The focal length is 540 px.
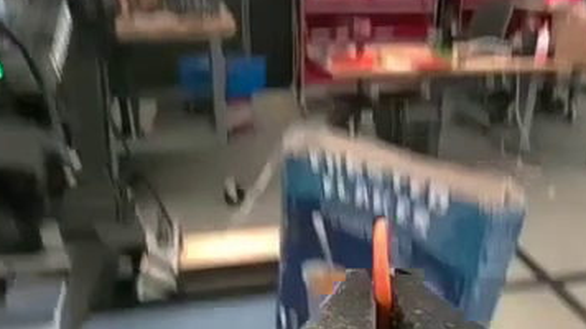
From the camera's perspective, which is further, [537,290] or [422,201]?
[537,290]

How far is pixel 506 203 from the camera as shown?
36.8 cm

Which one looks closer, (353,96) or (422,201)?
(422,201)

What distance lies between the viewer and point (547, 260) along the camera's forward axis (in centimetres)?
232.1

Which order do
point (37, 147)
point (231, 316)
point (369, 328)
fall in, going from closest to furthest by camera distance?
point (369, 328) < point (37, 147) < point (231, 316)

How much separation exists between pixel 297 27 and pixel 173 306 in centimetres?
393.5

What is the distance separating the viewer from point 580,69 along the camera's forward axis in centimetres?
308.9

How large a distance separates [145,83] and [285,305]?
340.9cm

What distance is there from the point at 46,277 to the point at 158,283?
0.370 m

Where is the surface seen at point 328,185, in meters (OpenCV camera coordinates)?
(0.032, 0.018, 0.463)

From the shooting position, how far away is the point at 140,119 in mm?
3642

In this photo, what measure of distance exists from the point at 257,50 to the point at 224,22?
1771mm

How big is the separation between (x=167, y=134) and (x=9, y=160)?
3.253 m

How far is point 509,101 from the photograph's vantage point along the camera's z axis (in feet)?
12.604

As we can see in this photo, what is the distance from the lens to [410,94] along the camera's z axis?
10.754 ft

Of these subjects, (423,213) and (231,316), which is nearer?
(423,213)

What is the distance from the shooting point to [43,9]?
533 mm

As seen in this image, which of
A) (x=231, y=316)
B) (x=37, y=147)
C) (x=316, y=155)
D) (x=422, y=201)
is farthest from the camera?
(x=231, y=316)

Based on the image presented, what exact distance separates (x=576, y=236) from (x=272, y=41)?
9.446ft

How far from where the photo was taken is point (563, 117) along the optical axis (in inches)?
166.98

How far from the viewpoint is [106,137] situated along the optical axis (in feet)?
2.149

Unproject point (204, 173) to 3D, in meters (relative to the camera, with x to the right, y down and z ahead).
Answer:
(-0.540, 0.061, 3.328)

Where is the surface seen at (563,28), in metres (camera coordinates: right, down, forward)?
(1.612, -0.806, 3.100)
